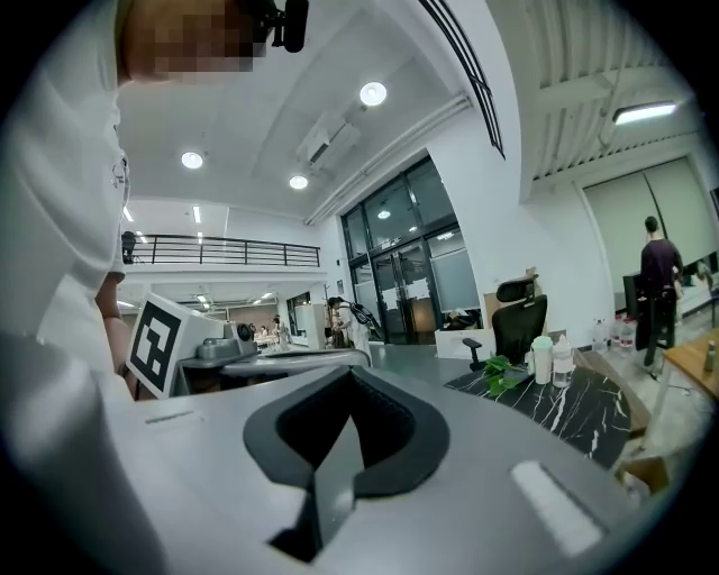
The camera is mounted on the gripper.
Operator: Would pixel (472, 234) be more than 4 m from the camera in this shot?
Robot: Nope
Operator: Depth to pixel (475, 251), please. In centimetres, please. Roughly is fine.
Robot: 269 cm
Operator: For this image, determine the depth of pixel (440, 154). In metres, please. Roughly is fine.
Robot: 2.90 m
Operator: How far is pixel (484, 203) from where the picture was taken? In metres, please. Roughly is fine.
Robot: 2.46 m
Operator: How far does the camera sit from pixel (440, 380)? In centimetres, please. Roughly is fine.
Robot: 197 cm
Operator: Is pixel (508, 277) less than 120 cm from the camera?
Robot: Nope
